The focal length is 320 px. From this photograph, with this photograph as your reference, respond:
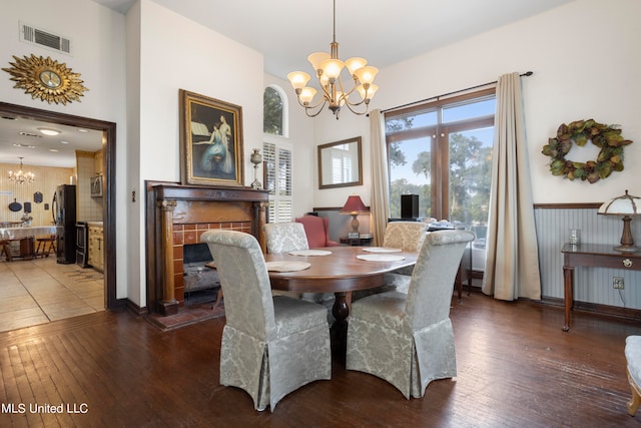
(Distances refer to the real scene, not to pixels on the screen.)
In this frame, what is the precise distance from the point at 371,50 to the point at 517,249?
311 centimetres

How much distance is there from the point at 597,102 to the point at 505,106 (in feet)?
2.65

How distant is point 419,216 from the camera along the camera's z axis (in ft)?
14.6

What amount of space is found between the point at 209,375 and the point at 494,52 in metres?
4.45

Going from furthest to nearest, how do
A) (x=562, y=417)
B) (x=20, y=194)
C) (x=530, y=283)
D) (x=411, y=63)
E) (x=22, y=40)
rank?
(x=20, y=194) > (x=411, y=63) > (x=530, y=283) > (x=22, y=40) > (x=562, y=417)

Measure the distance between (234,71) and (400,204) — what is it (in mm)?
2917

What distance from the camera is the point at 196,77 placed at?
368 centimetres

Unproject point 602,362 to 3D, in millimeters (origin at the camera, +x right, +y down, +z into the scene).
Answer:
(1933, 1016, 2182)

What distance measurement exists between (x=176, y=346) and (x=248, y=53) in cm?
361

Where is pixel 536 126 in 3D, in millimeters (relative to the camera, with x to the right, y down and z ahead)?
(2403, -970, 3543)

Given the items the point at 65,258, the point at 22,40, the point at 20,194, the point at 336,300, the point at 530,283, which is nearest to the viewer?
the point at 336,300

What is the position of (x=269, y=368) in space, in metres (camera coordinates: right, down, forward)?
(-0.27, 0.81, 1.68)

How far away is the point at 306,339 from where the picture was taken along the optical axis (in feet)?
6.13

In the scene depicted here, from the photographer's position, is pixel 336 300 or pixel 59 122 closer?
pixel 336 300

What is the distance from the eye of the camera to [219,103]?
3.85m

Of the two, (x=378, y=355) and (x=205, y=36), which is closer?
(x=378, y=355)

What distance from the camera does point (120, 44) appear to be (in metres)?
3.52

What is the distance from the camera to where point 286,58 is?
4582mm

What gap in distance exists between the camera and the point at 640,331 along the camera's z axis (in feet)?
9.03

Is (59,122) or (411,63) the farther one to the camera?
(411,63)

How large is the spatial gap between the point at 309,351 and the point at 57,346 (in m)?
2.10

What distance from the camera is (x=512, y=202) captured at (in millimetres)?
3562

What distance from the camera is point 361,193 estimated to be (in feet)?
16.9
